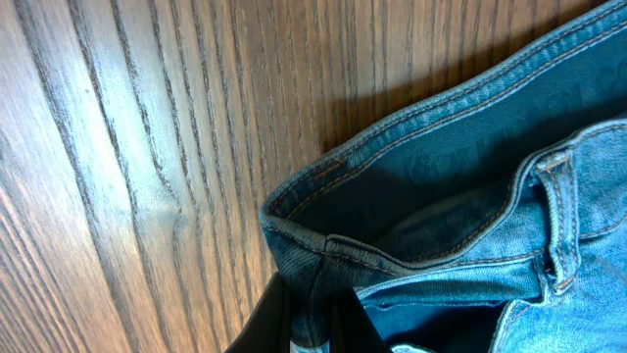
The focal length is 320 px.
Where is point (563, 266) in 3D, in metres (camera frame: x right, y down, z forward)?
(0.110, 0.039, 0.138)

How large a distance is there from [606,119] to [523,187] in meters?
0.04

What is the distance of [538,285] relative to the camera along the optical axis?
0.14 metres

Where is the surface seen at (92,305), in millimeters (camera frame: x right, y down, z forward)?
(-100, 58, 142)

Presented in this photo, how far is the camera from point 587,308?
0.518 ft

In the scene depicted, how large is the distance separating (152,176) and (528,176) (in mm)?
143

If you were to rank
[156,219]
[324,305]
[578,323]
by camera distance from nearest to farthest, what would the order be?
[324,305] → [156,219] → [578,323]

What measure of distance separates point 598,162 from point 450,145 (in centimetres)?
6.2

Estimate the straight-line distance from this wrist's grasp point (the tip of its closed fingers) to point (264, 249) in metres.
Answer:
0.05

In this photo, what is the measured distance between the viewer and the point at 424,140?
0.12 m

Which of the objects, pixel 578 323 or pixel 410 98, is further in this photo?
pixel 578 323

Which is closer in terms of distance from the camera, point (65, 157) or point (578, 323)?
point (65, 157)

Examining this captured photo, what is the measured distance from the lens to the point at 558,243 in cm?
13.3

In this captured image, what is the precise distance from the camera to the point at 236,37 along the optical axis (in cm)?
10.2

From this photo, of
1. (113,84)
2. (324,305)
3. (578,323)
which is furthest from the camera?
(578,323)

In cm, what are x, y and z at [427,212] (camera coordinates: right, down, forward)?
(4.5, 1.4, 12.6)

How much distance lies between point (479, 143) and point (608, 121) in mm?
50

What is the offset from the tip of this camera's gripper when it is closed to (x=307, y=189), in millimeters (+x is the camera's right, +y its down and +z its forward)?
(-2, -29, 22)

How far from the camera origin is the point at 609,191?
131mm

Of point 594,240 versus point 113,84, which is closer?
point 113,84

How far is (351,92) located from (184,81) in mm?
57

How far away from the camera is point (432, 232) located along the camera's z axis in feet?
0.41

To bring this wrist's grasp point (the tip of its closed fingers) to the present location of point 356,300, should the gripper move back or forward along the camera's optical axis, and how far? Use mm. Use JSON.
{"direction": "back", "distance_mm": 20}

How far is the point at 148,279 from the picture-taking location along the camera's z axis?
139mm

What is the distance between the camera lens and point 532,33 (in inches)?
4.24

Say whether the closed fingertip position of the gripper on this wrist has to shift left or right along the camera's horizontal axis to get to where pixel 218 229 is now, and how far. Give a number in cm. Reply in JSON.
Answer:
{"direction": "left", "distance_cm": 3.8}

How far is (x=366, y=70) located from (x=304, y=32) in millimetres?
24
